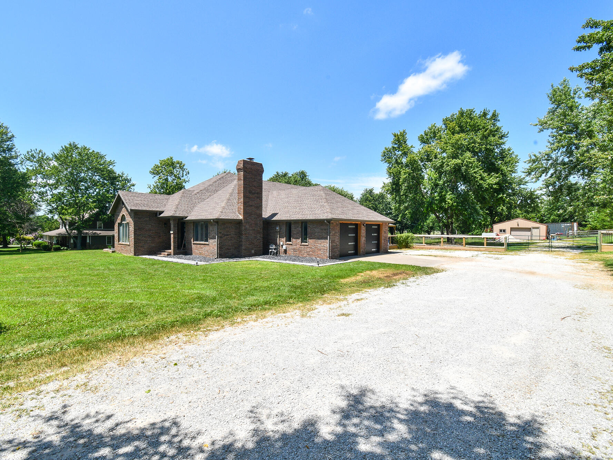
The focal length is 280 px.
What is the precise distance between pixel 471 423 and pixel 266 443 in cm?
231

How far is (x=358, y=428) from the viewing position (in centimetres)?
314

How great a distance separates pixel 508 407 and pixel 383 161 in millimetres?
37088

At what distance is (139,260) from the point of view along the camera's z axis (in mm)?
18527

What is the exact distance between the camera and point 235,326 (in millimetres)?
6329

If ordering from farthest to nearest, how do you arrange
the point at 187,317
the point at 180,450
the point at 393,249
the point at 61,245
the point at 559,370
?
1. the point at 61,245
2. the point at 393,249
3. the point at 187,317
4. the point at 559,370
5. the point at 180,450

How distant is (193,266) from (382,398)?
13.9 metres

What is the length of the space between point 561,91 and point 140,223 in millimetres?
41826

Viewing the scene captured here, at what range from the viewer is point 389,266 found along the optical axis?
15732 millimetres

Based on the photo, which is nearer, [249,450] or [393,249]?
[249,450]

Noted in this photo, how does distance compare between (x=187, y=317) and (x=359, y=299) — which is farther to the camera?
(x=359, y=299)

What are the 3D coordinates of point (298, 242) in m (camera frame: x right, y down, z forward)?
(-0.56, 0.86, 19.54)

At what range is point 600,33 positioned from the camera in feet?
41.1

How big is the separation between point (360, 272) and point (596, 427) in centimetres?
1049

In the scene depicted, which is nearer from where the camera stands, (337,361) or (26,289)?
(337,361)

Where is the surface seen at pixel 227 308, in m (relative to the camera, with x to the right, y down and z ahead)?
(-2.16, 2.14, 7.62)

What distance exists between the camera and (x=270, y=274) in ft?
41.8

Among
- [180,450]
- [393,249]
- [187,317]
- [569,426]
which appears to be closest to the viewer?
[180,450]

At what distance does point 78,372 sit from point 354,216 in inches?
687

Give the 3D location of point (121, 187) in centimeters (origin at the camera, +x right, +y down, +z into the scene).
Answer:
(-2480, -563, 3698)

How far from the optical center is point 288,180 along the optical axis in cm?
5673

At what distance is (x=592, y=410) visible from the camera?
3549mm

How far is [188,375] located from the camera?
4.19 m
